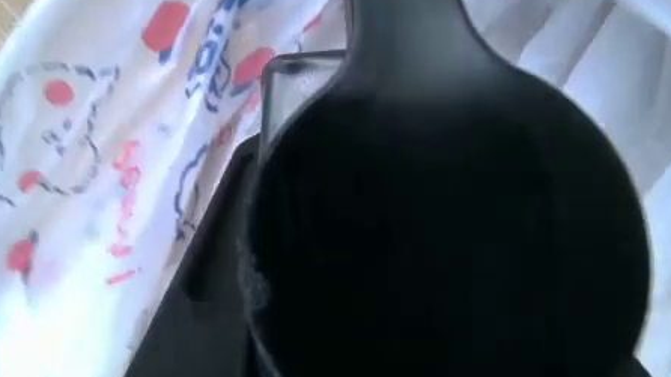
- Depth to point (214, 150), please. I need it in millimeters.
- It's about 213 millimeters away.
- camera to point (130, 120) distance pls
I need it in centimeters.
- The depth is 20.4 centimeters.
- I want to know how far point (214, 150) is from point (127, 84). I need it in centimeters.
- Close to 4.6 centimeters.
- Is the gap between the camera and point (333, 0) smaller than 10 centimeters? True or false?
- false
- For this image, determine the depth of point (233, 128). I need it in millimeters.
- It's 217 millimeters away.
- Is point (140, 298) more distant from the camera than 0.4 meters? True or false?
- false
